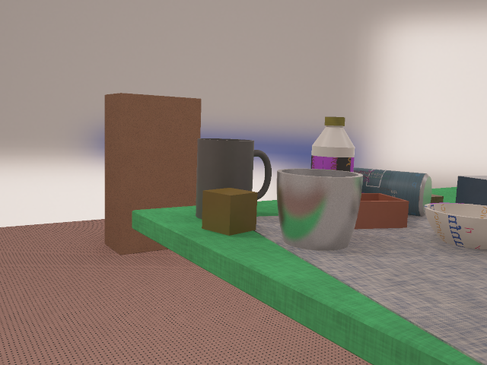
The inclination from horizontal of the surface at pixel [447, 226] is 63°.
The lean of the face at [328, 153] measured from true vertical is 0°.
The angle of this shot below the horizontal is 7°.
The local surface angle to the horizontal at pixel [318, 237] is 77°.
